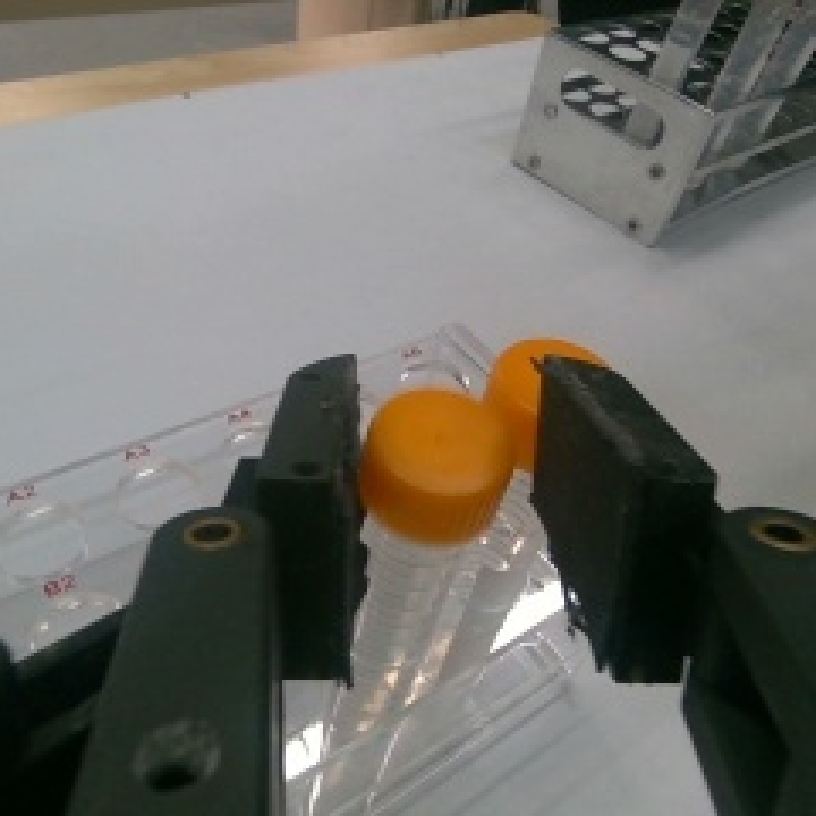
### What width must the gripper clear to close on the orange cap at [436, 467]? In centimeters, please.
about 1.8 centimetres

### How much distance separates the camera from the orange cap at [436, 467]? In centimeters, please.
about 8.9 centimetres

